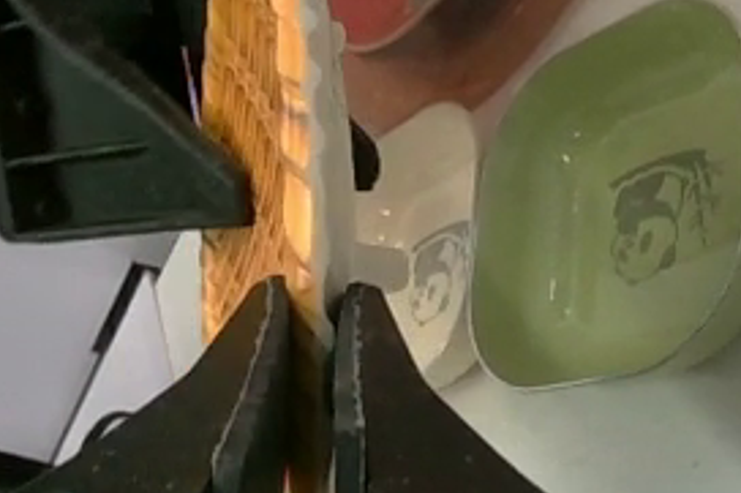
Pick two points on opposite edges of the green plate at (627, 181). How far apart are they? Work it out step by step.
Real size ≈ 13.5 cm
Opposite edges: (623, 23), (623, 374)
Apparent size = 374 − 23 = 351 px
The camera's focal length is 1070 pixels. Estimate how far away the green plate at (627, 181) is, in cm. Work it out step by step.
Distance from the camera = focal length × real size ÷ apparent size = 1070 × 13.5 ÷ 351 = 41.2 cm
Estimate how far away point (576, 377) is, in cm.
40.8
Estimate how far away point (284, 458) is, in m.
0.12
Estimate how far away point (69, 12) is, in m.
0.29
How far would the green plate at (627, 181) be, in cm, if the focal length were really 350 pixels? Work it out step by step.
Distance from the camera = focal length × real size ÷ apparent size = 350 × 13.5 ÷ 351 = 13.5 cm
